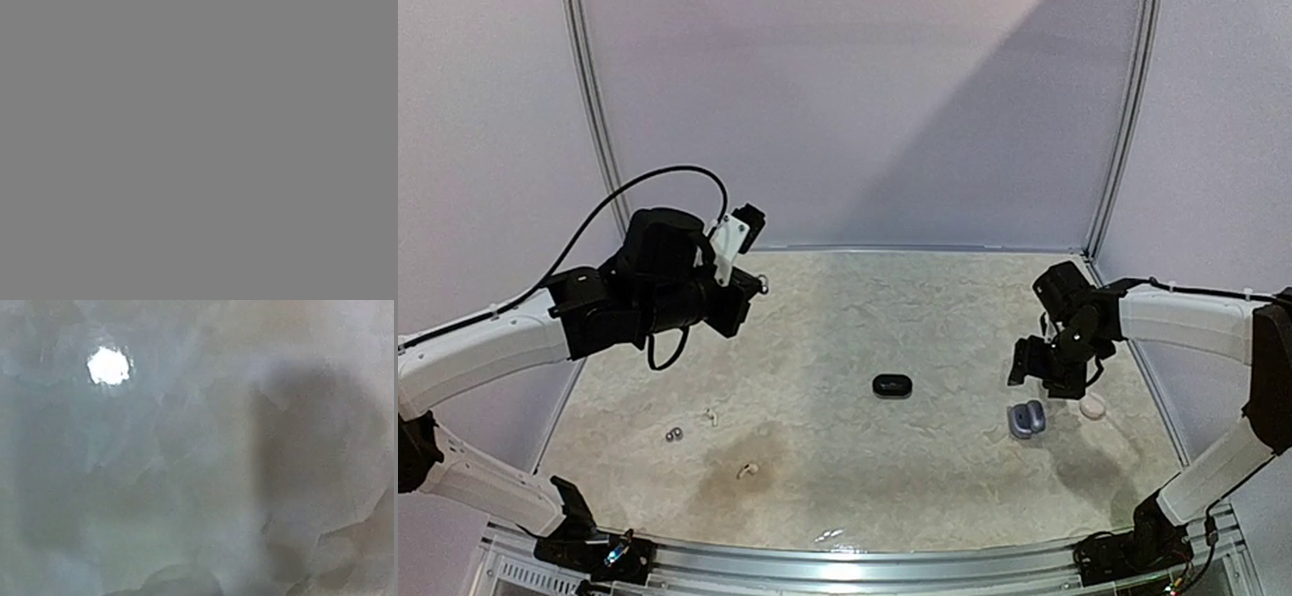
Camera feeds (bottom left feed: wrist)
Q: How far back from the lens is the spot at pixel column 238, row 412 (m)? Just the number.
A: 0.126
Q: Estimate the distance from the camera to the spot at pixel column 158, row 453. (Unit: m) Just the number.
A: 0.127
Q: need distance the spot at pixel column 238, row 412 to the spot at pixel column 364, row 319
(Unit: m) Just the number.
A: 0.049
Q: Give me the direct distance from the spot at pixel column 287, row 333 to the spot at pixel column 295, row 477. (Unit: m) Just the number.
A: 0.042
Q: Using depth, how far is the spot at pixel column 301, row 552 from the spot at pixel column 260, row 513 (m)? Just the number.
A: 0.018
